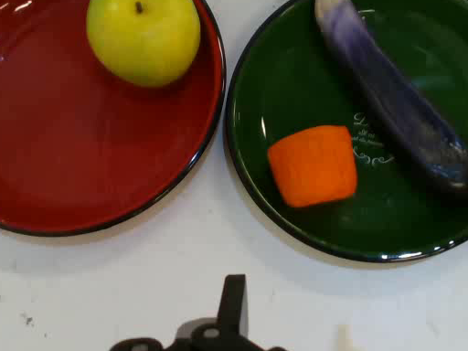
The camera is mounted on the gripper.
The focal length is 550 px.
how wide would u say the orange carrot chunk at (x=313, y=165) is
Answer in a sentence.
A gripper closing on the orange carrot chunk at (x=313, y=165) needs an opening of about 0.060 m.
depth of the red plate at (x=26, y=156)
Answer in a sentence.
As far as I can tell, the red plate at (x=26, y=156) is 0.451 m from the camera.
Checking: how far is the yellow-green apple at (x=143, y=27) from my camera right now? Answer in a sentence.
The camera sees the yellow-green apple at (x=143, y=27) at a depth of 0.397 m.
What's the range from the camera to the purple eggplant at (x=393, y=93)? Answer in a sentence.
The distance from the camera to the purple eggplant at (x=393, y=93) is 0.405 m.
